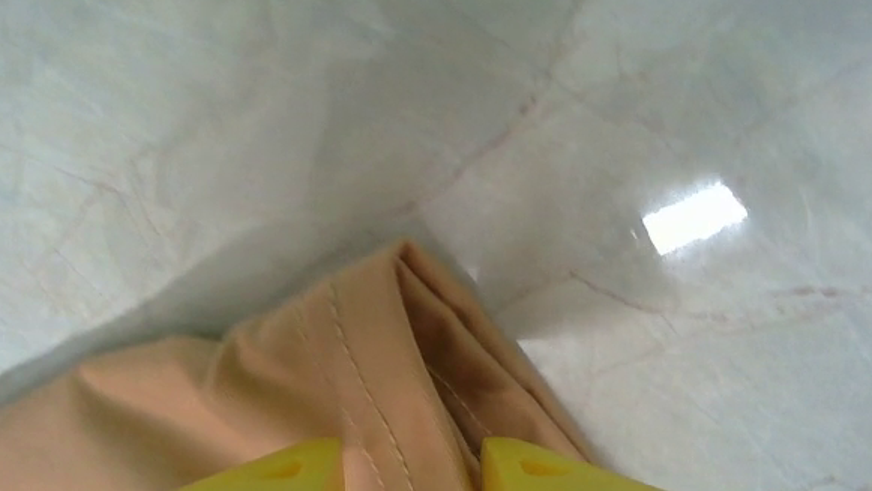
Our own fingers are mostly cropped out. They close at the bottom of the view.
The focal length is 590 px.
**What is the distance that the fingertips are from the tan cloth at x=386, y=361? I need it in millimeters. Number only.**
18

